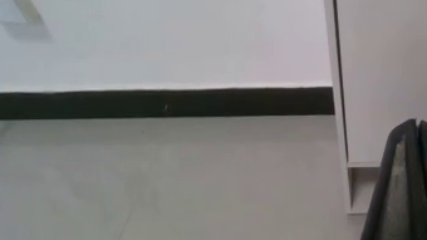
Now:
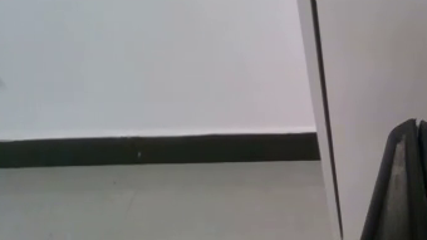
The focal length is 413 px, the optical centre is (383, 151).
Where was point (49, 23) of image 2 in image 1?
out of view
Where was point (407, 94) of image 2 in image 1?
[405, 13]
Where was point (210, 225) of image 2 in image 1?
[230, 166]
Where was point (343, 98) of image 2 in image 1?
[355, 15]
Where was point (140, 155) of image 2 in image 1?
[166, 107]
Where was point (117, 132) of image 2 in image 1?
[147, 86]
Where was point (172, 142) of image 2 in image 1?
[196, 95]
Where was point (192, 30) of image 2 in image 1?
out of view
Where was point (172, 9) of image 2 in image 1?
out of view
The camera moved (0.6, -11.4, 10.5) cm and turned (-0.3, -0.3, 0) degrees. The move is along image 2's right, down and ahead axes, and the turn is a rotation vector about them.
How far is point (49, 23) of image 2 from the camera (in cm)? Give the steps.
In image 1: out of view, so can't triangulate
Estimated depth: about 64.1 cm
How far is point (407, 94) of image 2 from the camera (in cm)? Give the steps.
In image 1: (405, 13)
Lens distortion: small
Without the rotation = (405, 13) rotated by (0.3, 0.3, 0) degrees = (407, 11)
Shift in y = 11 - 94 = -83 px
Pixels from centre = 11 - 151 = -140 px
Depth = (focal length * move down - pixels from centre * move ahead) / shift = (413 * (-11.4) - (-140) * 10.5) / (-83) = (-4708.2 - (-1470)) / (-83) = -3238.2 / (-83) = 39.0 cm
